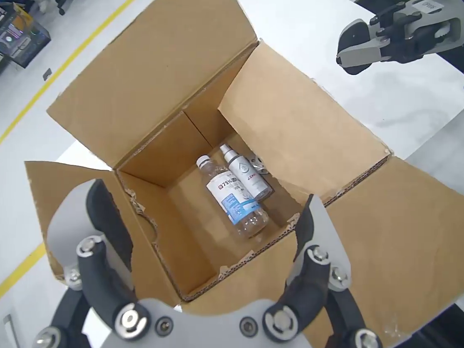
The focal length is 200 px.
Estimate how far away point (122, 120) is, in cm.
30.1
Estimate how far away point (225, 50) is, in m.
0.29
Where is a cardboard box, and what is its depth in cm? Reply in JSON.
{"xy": [157, 68], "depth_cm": 28.7}
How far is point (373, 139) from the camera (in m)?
0.21
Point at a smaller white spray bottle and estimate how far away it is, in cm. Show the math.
Location: (246, 175)
Edge pixels: (222, 145), (266, 198)
Apparent span = √((266 − 222)² + (198 − 145)²) = 69 px
Real span ≈ 14.1 cm
Distance from the camera = focal length × real span / apparent span = 200 × 14.1 / 69 = 40.9 cm
